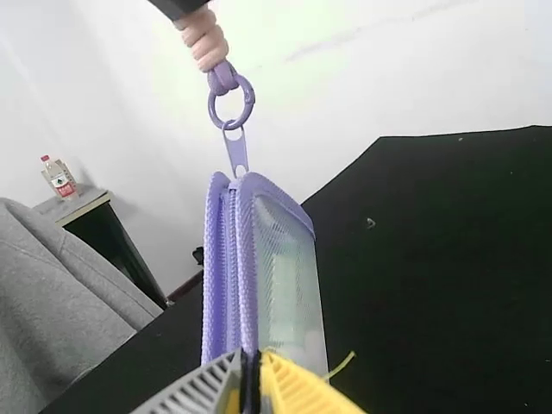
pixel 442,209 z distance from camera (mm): 395
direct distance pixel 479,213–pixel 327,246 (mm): 148
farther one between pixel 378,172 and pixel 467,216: pixel 378,172
